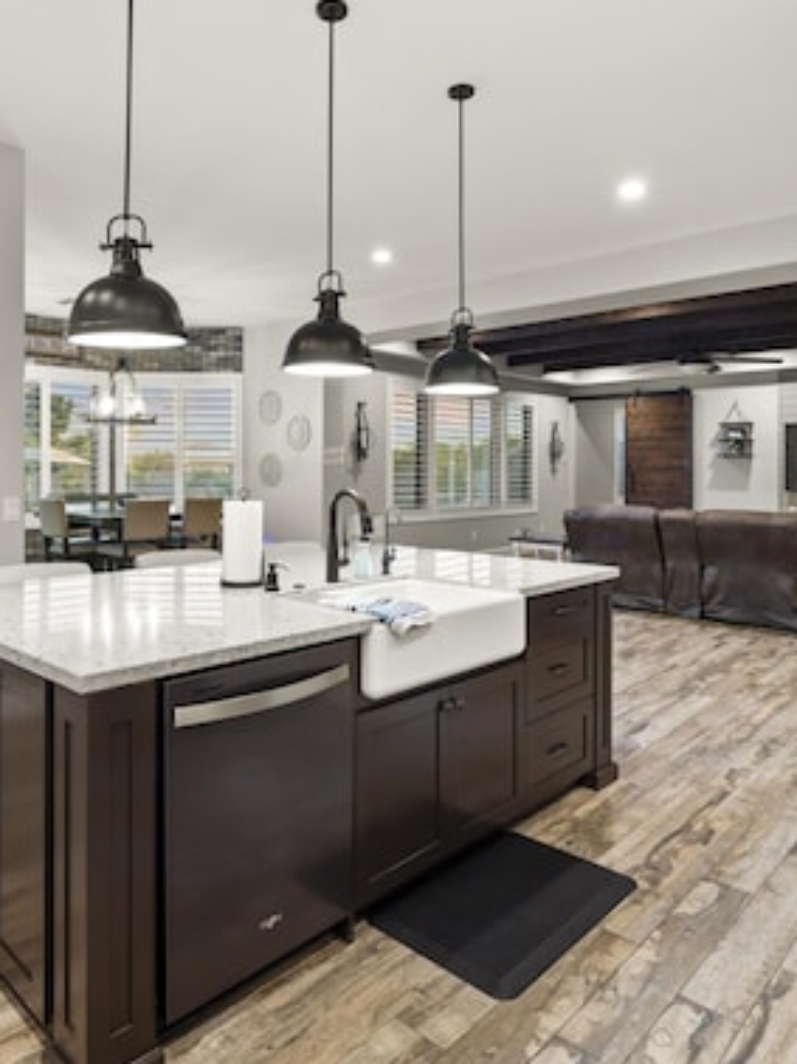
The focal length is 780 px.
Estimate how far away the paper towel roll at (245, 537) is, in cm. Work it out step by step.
Edges: (241, 498), (242, 588)
Real size ≈ 29.8 cm
Size in the image = √((242 − 241)² + (588 − 498)²) = 90 px
Depth = focal length × real size ÷ size in the image = 780 × 29.8 ÷ 90 = 258.3 cm
